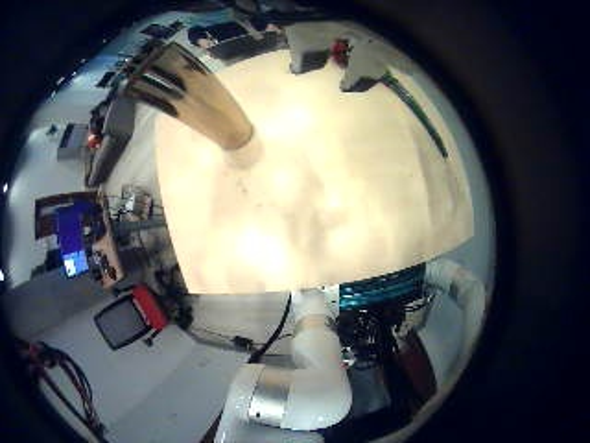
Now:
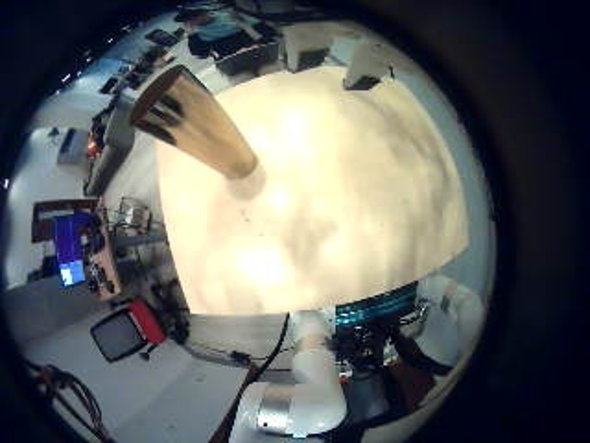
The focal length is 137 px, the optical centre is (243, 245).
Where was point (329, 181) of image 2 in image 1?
[330, 152]
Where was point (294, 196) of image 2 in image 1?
[294, 166]
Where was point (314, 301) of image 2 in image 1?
[316, 279]
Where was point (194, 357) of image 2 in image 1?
[197, 342]
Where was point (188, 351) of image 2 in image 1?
[192, 336]
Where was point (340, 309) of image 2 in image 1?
[343, 289]
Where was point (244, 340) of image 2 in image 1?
[246, 325]
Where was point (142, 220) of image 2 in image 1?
[144, 206]
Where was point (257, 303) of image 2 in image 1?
[256, 281]
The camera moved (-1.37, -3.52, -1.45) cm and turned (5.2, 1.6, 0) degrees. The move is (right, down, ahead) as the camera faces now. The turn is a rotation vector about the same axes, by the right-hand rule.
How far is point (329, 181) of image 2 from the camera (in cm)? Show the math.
In image 1: (330, 152)
Lens distortion: too large to triangulate
Estimated depth ≈ 27.4 cm
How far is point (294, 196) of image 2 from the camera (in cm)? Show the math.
In image 1: (294, 166)
Lens distortion: too large to triangulate
Estimated depth ≈ 30.8 cm
